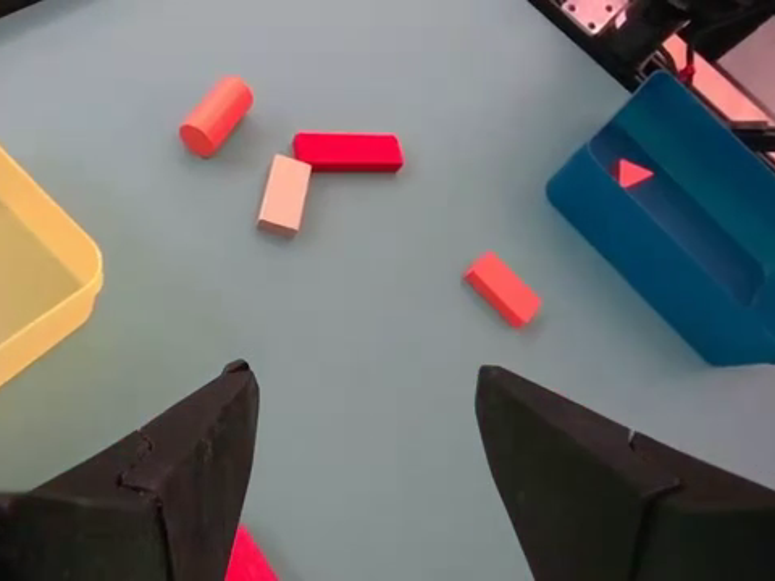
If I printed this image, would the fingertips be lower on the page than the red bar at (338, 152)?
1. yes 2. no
1
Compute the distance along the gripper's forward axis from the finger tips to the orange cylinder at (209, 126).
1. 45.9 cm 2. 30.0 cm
2
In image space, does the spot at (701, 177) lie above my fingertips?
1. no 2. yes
2
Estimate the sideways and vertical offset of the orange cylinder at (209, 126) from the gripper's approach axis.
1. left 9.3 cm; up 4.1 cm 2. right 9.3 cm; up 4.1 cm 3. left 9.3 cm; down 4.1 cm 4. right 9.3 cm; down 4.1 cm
1
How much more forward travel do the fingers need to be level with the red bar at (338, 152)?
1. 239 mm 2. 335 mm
2
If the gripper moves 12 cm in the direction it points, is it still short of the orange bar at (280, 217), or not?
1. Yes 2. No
1
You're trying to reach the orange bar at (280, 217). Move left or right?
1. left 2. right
1
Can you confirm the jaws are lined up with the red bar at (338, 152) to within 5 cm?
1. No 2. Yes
2
